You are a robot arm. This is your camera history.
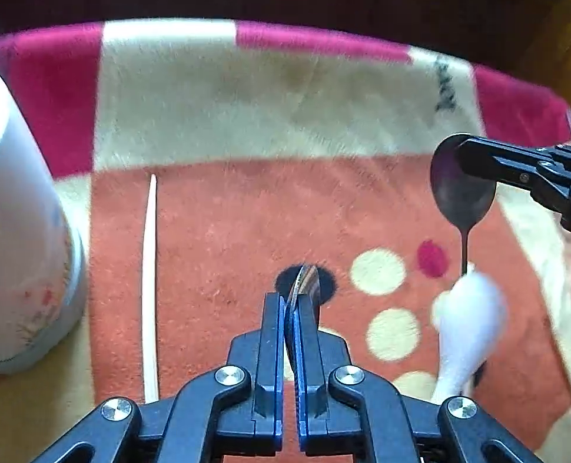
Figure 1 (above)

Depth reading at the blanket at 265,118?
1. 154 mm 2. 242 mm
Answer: 2
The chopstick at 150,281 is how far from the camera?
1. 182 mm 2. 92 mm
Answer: 1
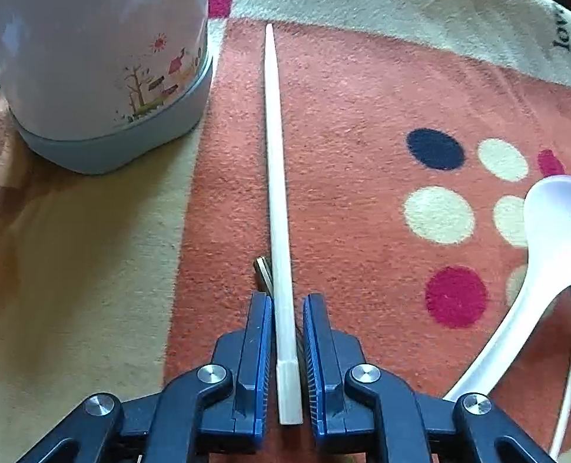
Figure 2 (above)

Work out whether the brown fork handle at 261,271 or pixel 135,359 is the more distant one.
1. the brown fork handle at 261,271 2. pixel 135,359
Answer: 1
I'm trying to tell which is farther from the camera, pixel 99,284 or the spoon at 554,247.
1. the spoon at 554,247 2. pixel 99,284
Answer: 1
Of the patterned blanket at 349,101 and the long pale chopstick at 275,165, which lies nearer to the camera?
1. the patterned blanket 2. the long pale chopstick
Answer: 2
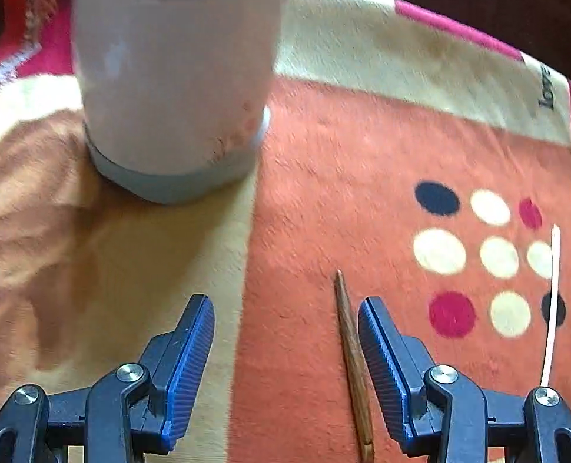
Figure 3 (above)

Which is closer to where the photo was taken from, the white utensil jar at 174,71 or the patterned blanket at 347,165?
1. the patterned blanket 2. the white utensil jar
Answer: 2
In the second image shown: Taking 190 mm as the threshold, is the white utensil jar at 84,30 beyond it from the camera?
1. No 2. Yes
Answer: 1
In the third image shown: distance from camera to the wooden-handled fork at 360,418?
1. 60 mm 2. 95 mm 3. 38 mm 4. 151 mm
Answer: 4
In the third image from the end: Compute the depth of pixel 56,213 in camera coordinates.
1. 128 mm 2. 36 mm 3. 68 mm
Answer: 1
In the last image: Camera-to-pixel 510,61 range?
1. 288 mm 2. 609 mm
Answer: 1
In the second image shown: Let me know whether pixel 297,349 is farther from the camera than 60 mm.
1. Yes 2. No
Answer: 1
